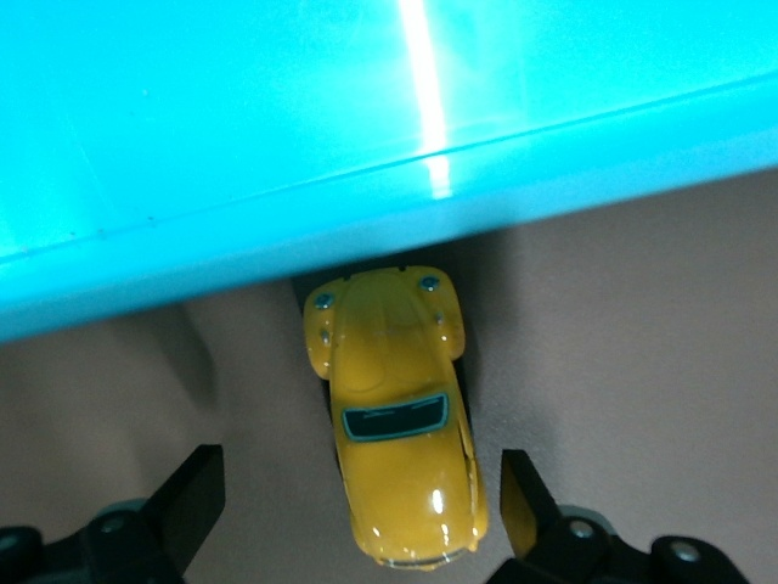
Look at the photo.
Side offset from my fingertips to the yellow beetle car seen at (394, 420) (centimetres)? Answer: right: 1.1 centimetres
